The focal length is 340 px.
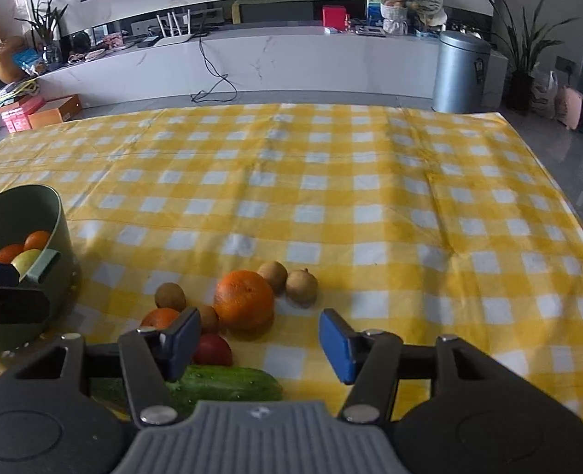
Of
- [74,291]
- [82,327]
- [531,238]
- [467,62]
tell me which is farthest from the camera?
[467,62]

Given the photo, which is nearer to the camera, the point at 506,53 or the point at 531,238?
the point at 531,238

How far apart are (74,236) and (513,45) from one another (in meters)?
2.10

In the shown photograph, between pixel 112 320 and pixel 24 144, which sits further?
pixel 24 144

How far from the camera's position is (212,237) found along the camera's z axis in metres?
0.34

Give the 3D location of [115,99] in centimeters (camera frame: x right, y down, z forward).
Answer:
(-103.5, -82.4, 174.9)

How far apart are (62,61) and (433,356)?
99.42 inches

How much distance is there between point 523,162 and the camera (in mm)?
437

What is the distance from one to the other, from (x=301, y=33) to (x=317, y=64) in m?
0.18

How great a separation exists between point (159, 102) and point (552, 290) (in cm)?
188.7

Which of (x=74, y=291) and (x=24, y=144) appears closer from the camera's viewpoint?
(x=74, y=291)

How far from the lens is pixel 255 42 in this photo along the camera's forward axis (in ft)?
4.96

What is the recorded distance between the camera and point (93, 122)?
0.60 meters

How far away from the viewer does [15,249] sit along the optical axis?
28.4 centimetres

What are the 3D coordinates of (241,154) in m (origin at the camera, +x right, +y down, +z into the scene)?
(-0.067, -0.113, 0.459)

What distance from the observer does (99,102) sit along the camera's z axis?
5.788ft

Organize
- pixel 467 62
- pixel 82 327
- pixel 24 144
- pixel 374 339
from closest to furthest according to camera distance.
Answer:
pixel 374 339 → pixel 82 327 → pixel 24 144 → pixel 467 62

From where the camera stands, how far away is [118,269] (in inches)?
12.41

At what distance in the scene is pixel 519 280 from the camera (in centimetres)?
28.4

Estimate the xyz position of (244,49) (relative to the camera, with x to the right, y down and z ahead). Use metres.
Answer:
(-0.220, -0.938, 1.542)

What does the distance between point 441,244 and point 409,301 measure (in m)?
0.09

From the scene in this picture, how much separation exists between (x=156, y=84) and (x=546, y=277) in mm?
1941

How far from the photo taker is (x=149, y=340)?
94mm
